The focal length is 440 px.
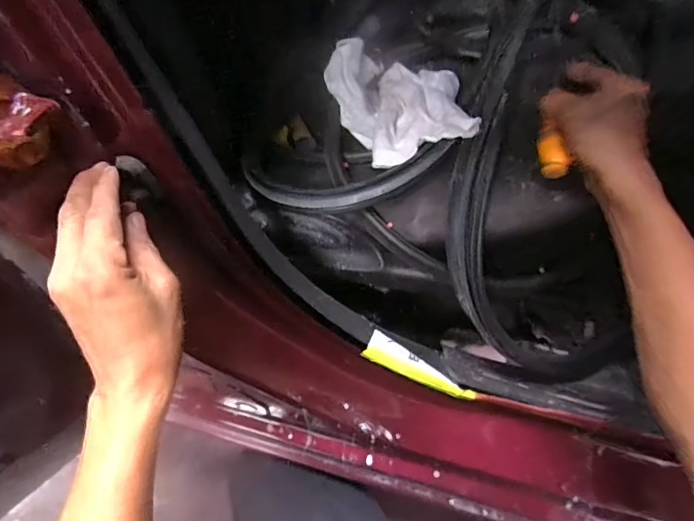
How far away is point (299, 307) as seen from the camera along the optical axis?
469mm

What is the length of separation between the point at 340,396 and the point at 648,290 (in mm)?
315

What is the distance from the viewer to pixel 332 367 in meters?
0.503

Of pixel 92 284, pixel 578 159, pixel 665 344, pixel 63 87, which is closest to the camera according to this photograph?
pixel 92 284

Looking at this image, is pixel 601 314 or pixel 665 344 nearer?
pixel 665 344

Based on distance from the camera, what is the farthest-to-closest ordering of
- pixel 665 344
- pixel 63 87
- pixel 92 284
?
1. pixel 665 344
2. pixel 63 87
3. pixel 92 284

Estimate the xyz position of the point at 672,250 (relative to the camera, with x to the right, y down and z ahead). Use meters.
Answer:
(0.253, -0.007, 0.365)

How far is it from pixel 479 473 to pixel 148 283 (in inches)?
17.48

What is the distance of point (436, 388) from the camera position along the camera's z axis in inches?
20.87

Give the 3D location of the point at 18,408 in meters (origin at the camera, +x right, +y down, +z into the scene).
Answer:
(-0.304, 0.137, 0.385)

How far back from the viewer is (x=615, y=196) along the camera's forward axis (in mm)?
390

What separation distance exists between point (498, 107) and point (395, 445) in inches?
15.42

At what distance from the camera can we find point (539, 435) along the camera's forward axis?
20.52 inches

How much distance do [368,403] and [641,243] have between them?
31.6 centimetres

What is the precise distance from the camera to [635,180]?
37.8cm

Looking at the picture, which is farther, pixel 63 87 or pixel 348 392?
pixel 348 392

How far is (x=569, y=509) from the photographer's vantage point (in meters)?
0.511

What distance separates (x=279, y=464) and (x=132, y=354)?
0.352 metres

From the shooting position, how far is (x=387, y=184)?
45.4 cm

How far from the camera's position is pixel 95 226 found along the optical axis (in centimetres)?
26.6

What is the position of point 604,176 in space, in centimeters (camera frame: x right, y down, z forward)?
(21.8, -7.2, 39.5)

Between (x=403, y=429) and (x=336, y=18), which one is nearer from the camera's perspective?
(x=403, y=429)

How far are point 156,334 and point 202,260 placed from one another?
0.145 meters
